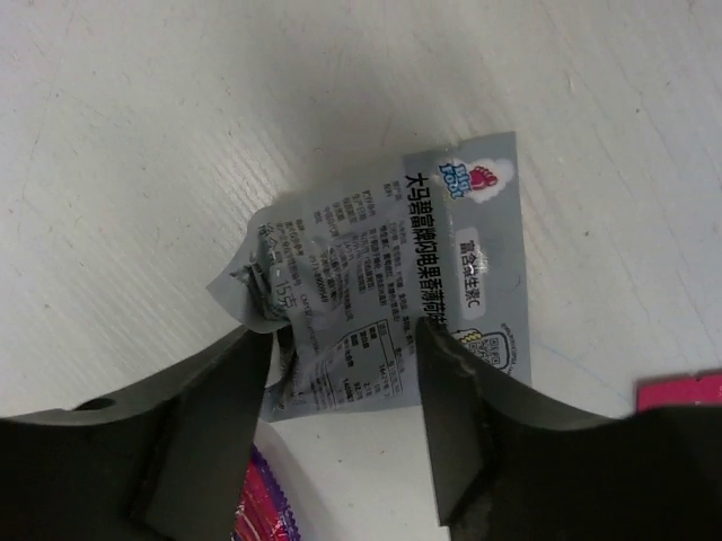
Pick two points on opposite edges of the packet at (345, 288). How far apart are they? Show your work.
True span ~ 9.1 cm
Endpoints: (227, 310), (524, 257)
Apparent span = sqrt((524 - 227)**2 + (310 - 257)**2) = 302 px
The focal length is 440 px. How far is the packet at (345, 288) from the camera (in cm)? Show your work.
Depth = focal length * true span / apparent span = 440 * 9.1 / 302 = 13.3 cm
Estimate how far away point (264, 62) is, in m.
0.125
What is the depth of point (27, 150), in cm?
13.8
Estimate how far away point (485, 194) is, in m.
0.133
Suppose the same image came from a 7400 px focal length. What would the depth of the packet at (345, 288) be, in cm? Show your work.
Depth = focal length * true span / apparent span = 7400 * 9.1 / 302 = 223.0 cm
